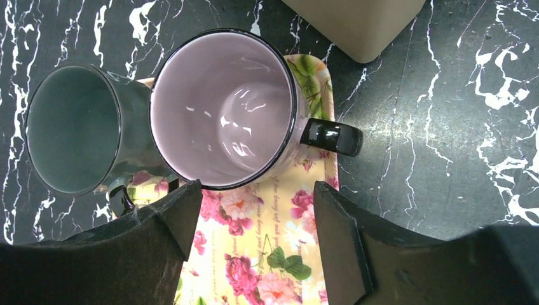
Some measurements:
(1) To tow the mauve-pink cup at pixel 232,125 over to the dark teal cup at pixel 90,146, which way should the robot drag it, left or right?
Solution: left
(2) Looking through the camera, which side of the dark teal cup at pixel 90,146 does the mauve-pink cup at pixel 232,125 not sit on, left or right?
Solution: left
